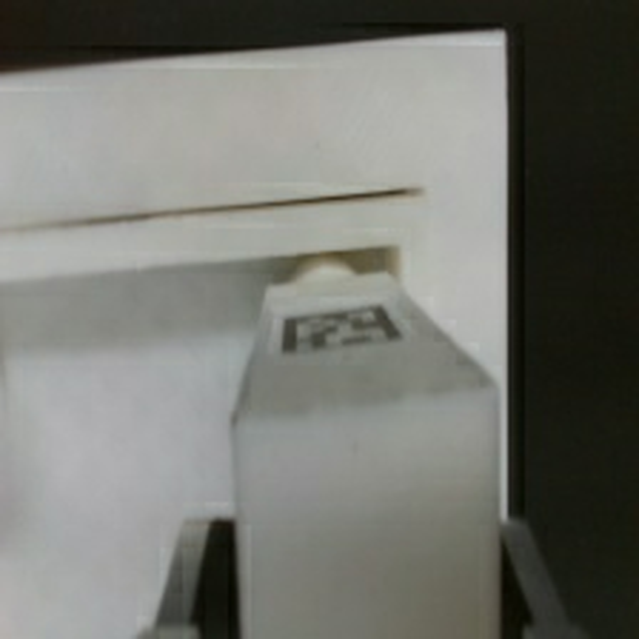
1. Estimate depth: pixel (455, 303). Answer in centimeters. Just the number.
11.3
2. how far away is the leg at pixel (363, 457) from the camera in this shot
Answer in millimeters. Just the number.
61
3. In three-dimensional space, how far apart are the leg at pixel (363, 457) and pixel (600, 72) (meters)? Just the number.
0.120
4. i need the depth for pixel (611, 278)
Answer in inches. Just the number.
5.6
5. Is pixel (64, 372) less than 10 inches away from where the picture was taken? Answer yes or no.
yes
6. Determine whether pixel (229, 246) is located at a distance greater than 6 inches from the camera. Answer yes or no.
no
